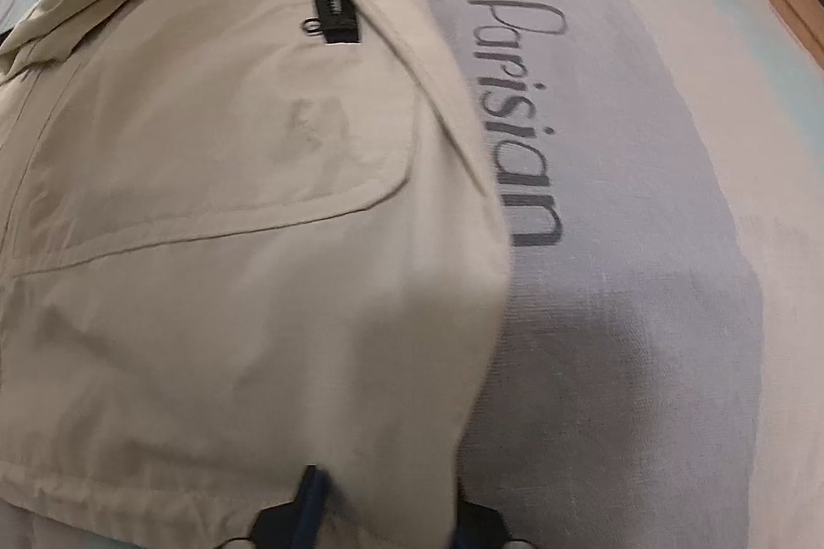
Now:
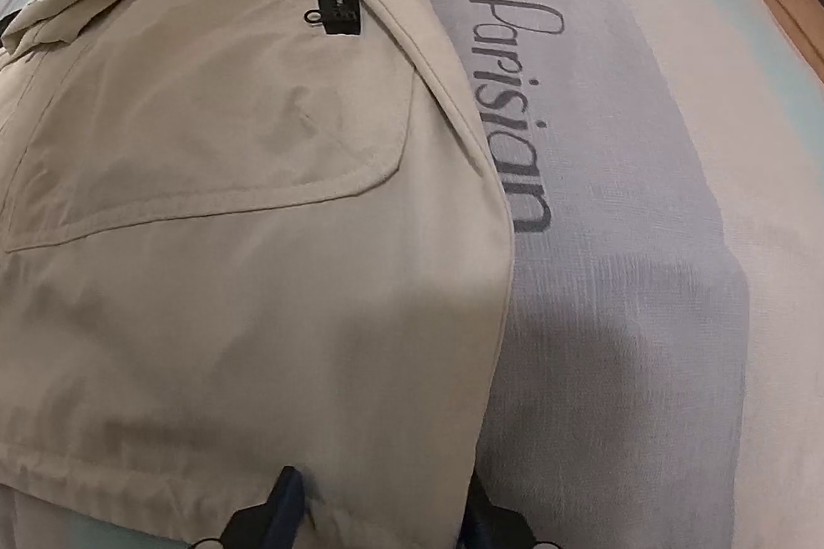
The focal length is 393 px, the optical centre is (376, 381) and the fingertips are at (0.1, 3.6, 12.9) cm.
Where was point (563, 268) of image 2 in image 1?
[574, 280]
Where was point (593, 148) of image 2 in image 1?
[601, 155]
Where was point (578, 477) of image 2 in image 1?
[590, 486]
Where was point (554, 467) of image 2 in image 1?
[564, 478]
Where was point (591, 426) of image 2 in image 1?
[602, 436]
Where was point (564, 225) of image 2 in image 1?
[575, 236]
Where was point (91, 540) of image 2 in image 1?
out of view
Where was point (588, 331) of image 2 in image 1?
[600, 343]
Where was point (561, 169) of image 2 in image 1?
[570, 177]
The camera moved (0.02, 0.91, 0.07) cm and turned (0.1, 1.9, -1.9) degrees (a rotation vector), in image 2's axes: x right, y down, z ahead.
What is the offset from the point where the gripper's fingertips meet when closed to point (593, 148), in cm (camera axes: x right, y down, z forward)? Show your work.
In image 1: (601, 155)
Lens distortion: too large to triangulate
Depth ≈ 13.7 cm
Right of the camera ≈ 10.1 cm
Down from the camera ≈ -10.8 cm
From the fingertips = (right, down, depth) - fingertips = (10.1, -10.8, 13.7) - (0.1, 3.6, 12.9) = (10.0, -14.4, 0.8) cm
Between the fingers? no
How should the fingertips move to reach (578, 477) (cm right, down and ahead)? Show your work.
In image 1: (590, 486)
Lens distortion: too large to triangulate
Depth ≈ 13.6 cm
Right of the camera ≈ 7.9 cm
Down from the camera ≈ 3.8 cm
From the fingertips = (right, down, depth) - fingertips = (7.9, 3.8, 13.6) - (0.1, 3.6, 12.9) = (7.8, 0.2, 0.7) cm
Between the fingers? no
